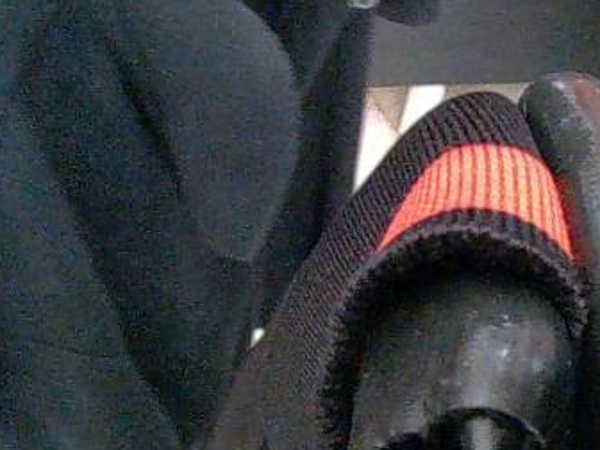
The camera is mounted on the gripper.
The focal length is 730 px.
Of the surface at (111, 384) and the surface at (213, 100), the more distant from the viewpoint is the surface at (111, 384).
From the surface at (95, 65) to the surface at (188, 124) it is 3.5 cm.
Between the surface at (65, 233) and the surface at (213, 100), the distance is 5.9 cm.
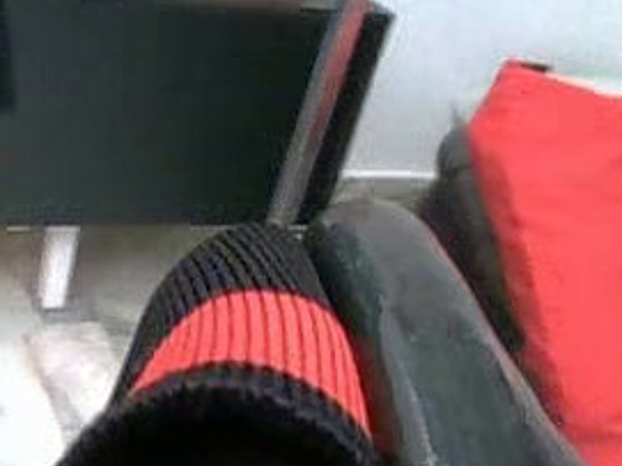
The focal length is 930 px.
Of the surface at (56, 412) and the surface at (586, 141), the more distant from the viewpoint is the surface at (56, 412).
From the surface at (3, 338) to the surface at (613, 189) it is 85.1 cm.
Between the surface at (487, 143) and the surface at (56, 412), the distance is 66.6 cm.
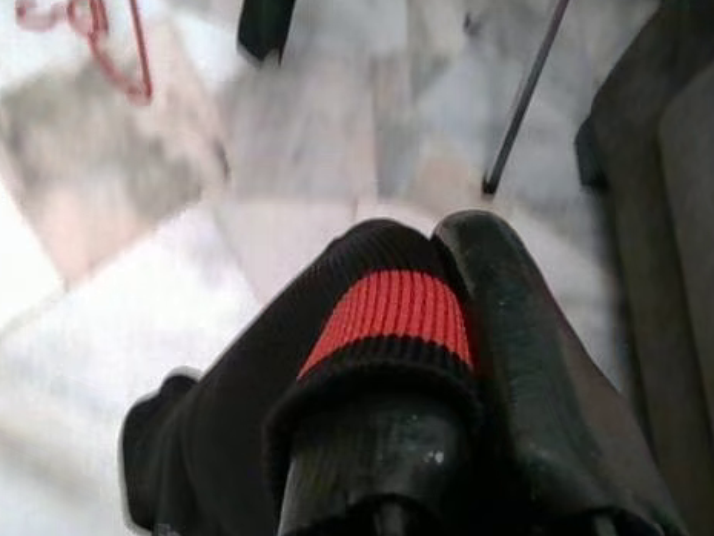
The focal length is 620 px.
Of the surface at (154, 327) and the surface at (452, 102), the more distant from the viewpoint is the surface at (452, 102).
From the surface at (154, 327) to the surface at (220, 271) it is 11.7 cm.
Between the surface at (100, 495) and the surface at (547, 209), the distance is 79.3 cm.
